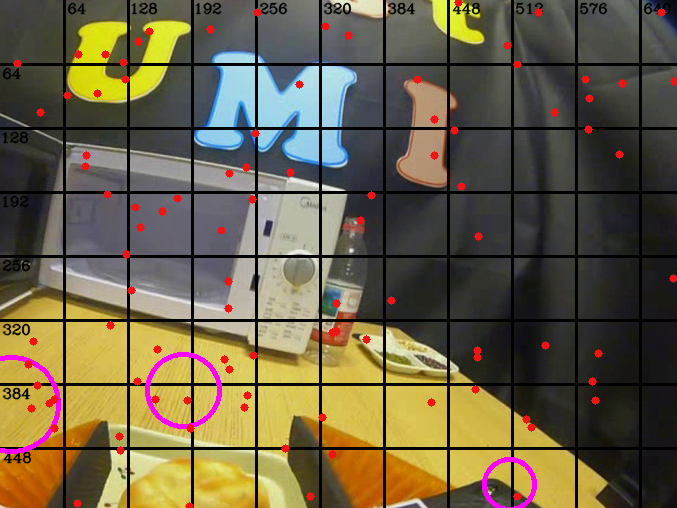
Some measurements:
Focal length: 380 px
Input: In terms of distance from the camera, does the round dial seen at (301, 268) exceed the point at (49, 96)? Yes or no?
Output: No
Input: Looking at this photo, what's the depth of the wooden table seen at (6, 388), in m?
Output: 0.184 meters
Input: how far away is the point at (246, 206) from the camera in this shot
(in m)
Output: 0.482 meters
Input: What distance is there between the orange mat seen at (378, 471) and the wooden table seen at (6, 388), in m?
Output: 0.269 meters
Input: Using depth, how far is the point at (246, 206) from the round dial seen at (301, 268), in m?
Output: 0.118 meters
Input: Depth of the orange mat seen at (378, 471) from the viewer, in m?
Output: 0.104 meters
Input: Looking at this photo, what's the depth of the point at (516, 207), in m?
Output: 0.946 meters
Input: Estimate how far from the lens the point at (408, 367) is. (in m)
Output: 0.537 meters
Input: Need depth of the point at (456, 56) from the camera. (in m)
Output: 0.898 meters
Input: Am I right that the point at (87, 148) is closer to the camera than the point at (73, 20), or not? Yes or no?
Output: Yes
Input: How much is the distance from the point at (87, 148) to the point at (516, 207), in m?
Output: 0.972 meters
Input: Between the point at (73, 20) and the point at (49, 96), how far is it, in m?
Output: 0.304 meters
